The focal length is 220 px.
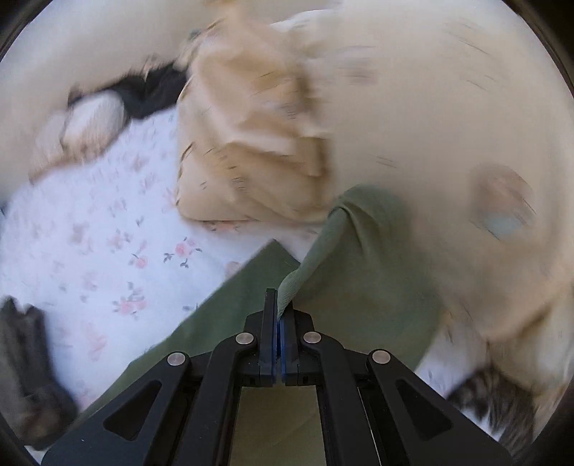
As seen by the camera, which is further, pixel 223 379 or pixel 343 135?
pixel 343 135

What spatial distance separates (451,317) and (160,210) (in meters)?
0.443

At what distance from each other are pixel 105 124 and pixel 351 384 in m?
0.778

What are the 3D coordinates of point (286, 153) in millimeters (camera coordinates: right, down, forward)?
(7, -88, 216)

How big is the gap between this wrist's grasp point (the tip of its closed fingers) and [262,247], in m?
0.150

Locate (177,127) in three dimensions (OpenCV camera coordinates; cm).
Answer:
(-25.4, -27.8, 45.9)

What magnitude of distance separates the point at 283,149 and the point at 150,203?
0.250m

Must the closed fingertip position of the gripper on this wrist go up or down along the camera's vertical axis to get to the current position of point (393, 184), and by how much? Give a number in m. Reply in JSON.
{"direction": "up", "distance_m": 0.081}

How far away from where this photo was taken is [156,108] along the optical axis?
1.734ft

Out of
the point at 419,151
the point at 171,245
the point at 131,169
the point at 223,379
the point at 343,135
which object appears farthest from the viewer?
the point at 131,169

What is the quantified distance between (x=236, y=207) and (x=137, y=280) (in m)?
0.169

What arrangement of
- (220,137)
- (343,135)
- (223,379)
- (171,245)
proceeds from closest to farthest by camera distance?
(223,379) → (343,135) → (220,137) → (171,245)

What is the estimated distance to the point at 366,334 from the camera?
0.190m

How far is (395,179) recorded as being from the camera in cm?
15.5

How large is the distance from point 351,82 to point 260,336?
181 millimetres

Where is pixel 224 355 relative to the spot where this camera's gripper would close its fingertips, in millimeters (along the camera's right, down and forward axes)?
(-20, 3, -63)

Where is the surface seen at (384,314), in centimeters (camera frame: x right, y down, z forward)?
(10.7, 7.8, 19.8)

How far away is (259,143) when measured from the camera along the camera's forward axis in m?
0.204

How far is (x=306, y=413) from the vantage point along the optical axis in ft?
0.510

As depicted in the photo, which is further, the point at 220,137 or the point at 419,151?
the point at 220,137

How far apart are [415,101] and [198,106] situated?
0.212 meters

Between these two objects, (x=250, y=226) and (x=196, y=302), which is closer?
(x=196, y=302)

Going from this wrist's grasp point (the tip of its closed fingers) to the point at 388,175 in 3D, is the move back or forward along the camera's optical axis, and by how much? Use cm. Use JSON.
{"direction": "forward", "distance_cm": 2.9}

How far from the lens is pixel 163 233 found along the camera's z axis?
0.950 ft

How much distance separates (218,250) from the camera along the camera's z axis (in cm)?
27.4

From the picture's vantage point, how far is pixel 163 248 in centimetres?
27.6

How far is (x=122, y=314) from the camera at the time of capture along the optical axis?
225 mm
